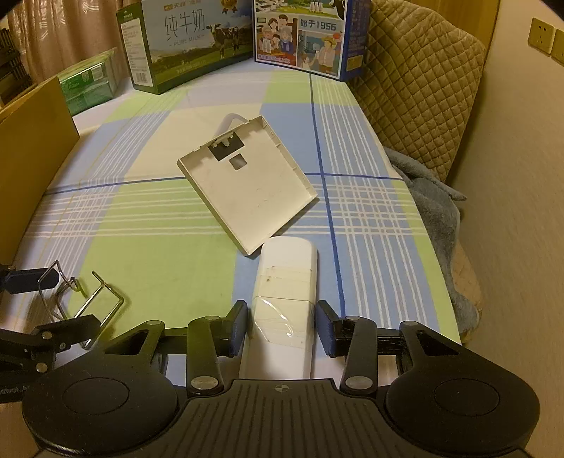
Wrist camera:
Let me check the distance from the white remote near 285,275 to the quilted cushion near 416,70. -> 62.6 cm
What's the range from the camera to the white square plastic cover near 246,190? -> 20.3 cm
In three-dimensional space, how far apart are the grey-blue cloth near 433,211 and the white square plastic cover near 246,190? -> 50.3 cm
Which object has the greater depth, the white remote near 285,275 or the quilted cushion near 416,70? -> The quilted cushion
